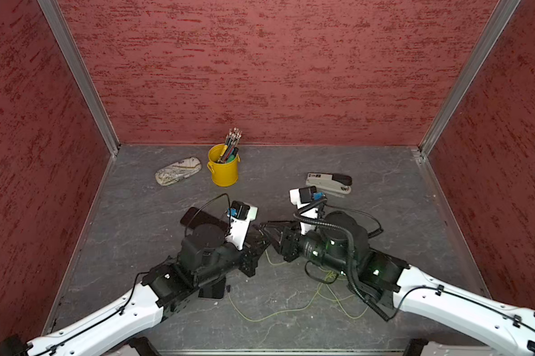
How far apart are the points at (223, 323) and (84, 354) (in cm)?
43.6
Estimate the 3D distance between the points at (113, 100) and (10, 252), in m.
0.587
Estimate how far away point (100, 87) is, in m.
1.063
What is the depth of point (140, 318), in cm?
50.7
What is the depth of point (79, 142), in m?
1.033
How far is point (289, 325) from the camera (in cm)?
83.8
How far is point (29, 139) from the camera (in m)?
0.807
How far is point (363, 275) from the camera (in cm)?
56.7
